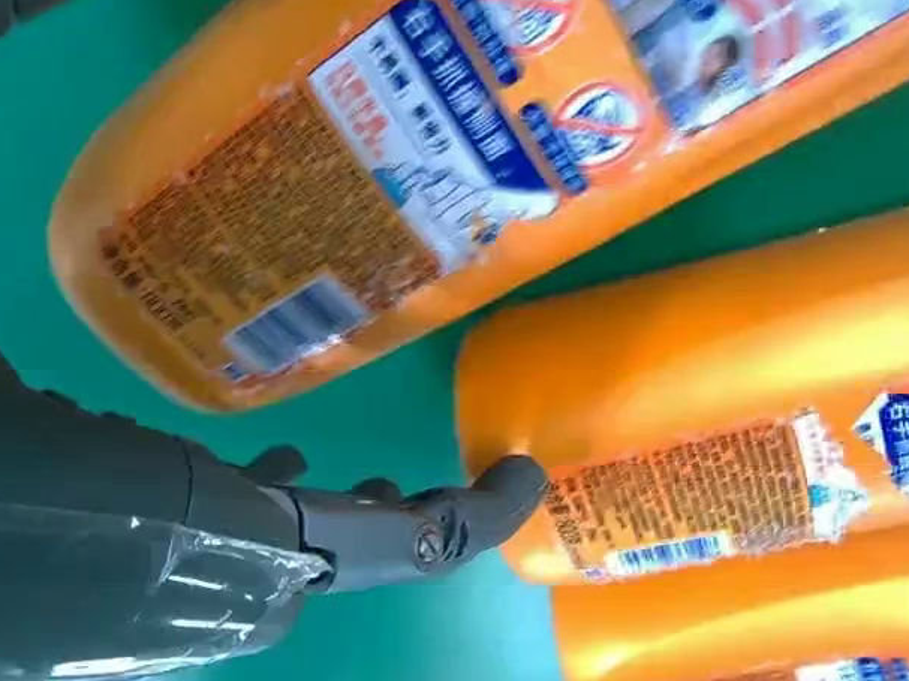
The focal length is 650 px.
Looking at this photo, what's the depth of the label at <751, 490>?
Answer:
6.6 inches
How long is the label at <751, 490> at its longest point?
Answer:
2.9 inches
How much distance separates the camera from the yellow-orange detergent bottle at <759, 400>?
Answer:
6.2 inches
